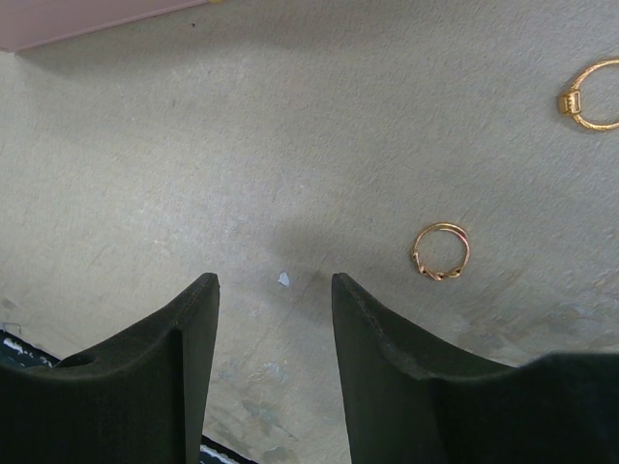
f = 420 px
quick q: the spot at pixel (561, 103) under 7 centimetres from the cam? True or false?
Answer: false
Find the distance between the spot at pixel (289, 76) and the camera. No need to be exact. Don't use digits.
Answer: sixteen centimetres
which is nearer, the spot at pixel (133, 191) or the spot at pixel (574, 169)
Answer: the spot at pixel (574, 169)
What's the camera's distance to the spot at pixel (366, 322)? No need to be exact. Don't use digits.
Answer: ten centimetres
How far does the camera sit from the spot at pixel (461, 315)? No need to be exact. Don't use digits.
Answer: sixteen centimetres
